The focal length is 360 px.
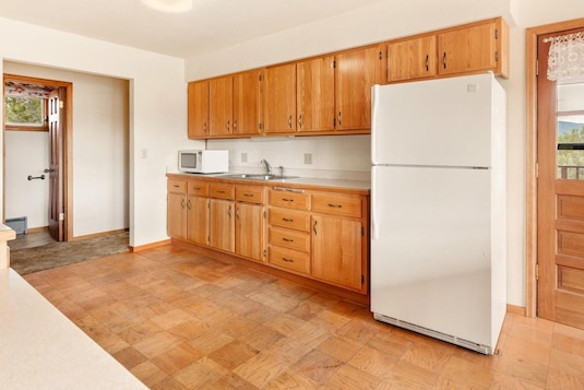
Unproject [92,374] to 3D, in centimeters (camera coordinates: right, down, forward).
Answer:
(-37, 33, 69)

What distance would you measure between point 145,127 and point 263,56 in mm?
1749

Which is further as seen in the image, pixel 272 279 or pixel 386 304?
pixel 272 279

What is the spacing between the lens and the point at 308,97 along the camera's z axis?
3.39 m

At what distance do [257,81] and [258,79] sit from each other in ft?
0.09

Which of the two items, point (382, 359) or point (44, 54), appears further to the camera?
point (44, 54)

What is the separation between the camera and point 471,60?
7.95ft

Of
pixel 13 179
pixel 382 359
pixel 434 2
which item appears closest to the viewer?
pixel 382 359

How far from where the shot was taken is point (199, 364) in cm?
213

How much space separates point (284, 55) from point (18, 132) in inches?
173

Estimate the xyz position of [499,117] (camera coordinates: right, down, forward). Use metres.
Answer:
(1.34, -0.50, 2.27)

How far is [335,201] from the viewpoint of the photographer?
2.95m

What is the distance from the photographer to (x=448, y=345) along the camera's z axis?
2267mm

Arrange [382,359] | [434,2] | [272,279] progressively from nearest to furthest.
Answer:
[382,359], [434,2], [272,279]

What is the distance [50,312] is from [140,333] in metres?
1.71

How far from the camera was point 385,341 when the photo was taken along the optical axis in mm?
2340

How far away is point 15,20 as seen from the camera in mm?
3371

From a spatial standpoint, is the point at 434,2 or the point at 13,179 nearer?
the point at 434,2

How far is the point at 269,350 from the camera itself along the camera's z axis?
7.43 feet

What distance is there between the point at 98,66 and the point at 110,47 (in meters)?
0.26

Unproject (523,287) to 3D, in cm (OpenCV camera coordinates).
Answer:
(170, 68, 262)

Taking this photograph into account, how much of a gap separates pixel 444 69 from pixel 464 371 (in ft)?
6.43

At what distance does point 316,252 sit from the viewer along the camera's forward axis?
3.11 meters
